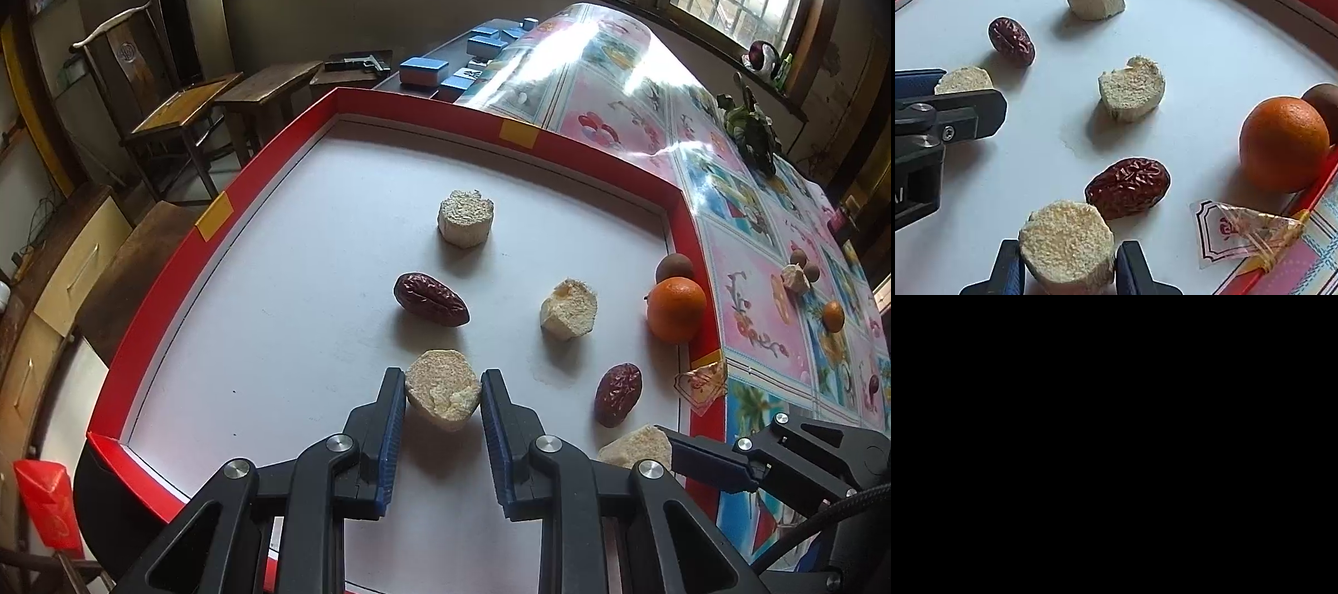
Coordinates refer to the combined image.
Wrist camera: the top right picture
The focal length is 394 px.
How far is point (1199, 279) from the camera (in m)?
0.124
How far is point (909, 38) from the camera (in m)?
0.219
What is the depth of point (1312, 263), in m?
0.121
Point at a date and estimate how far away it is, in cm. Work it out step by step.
Location: (1129, 187)
Edge pixels: (1114, 164), (1141, 213)
Apparent span = √((1141 − 1114)² + (213 − 164)²) = 56 px
Real span ≈ 2.0 cm
Distance = focal length × real span / apparent span = 394 × 2.0 / 56 = 14.1 cm
